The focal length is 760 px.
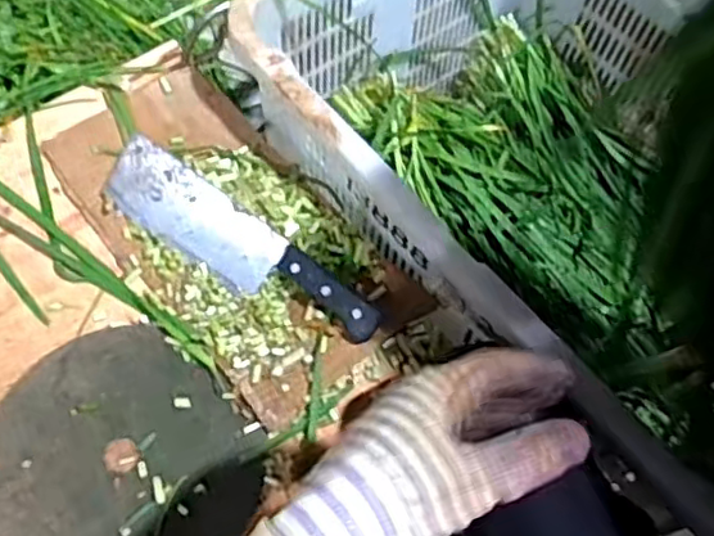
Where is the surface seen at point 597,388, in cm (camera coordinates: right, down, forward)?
(16.0, 8.0, 51.7)

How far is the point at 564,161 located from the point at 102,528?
0.646m

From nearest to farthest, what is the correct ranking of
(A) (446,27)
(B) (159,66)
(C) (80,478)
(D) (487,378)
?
(D) (487,378)
(C) (80,478)
(B) (159,66)
(A) (446,27)

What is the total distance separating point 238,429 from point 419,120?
395mm

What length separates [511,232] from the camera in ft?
2.623

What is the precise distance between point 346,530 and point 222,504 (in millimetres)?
277

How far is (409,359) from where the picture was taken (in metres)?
0.623

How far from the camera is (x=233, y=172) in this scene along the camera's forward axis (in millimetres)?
684

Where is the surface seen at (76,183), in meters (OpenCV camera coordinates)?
(-0.253, -0.076, 0.673)

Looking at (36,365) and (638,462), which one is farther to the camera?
(36,365)

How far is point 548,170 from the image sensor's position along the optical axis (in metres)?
0.907

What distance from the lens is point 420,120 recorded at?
2.668 ft

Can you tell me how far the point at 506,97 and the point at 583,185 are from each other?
140 mm

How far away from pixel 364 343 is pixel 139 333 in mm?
183

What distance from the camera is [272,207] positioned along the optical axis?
0.651m

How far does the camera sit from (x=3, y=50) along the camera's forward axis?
2.448 feet

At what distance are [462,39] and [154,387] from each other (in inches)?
23.69

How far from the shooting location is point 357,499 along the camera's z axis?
0.313m

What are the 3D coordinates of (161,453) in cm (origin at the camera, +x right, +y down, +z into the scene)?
(-14.8, 13.9, 57.3)

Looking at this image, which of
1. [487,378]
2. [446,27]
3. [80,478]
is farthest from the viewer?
[446,27]

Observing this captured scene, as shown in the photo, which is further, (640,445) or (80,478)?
(80,478)

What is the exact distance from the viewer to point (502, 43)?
948 millimetres

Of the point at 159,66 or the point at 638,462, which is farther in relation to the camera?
the point at 159,66
